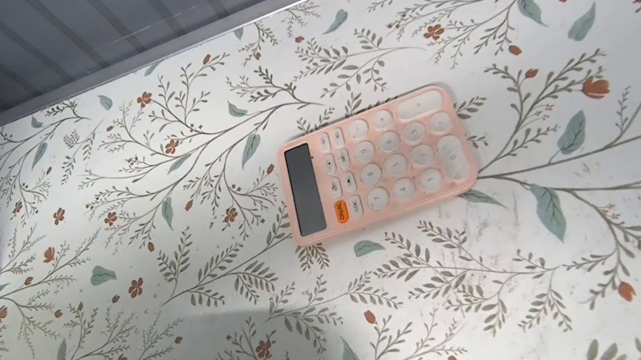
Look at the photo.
true width of the pink calculator at x=391, y=160: 87 mm
physical length of the pink calculator at x=391, y=160: 141 mm
